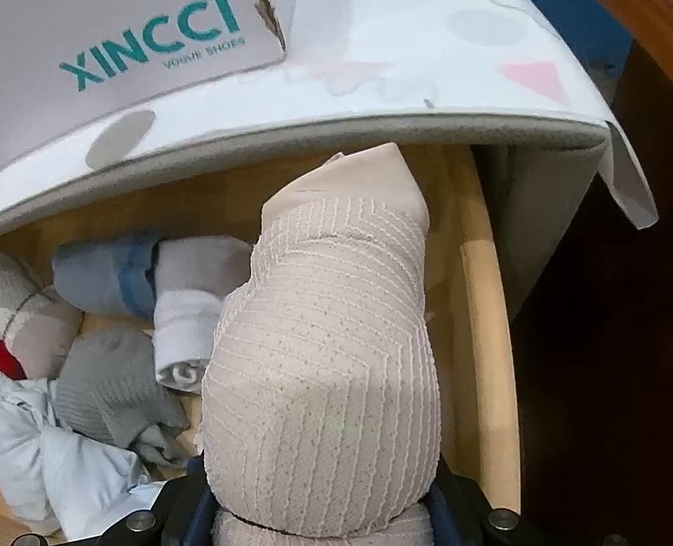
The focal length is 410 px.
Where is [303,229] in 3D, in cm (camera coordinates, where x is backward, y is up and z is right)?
(-10.5, 1.1, -0.8)

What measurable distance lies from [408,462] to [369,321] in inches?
1.25

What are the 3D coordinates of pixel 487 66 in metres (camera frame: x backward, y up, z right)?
(-0.121, 0.074, 0.053)

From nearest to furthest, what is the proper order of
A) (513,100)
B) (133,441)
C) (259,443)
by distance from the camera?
(259,443) < (513,100) < (133,441)

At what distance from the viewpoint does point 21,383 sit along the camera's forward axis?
0.20m

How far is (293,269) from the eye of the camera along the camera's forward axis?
0.10 m

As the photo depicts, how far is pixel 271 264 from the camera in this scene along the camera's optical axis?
10.3 cm

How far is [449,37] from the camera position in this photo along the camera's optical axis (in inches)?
5.12

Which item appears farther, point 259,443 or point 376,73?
point 376,73

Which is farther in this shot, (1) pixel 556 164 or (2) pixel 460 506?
(1) pixel 556 164

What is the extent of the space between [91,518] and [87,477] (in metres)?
0.02

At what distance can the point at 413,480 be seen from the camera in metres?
0.08

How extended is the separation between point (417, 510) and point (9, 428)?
244 mm

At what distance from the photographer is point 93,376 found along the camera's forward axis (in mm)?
204

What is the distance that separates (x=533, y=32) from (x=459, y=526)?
0.17 metres

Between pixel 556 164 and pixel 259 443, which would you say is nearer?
pixel 259 443

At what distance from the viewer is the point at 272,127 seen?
12.4 cm

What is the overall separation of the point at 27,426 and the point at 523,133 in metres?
0.29

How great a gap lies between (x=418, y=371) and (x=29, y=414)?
0.788 ft

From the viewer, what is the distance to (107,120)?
0.472ft

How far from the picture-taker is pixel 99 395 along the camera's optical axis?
0.19m

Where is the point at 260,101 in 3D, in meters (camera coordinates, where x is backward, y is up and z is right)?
(-0.128, 0.060, -0.025)

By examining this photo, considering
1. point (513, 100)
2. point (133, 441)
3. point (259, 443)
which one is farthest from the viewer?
point (133, 441)
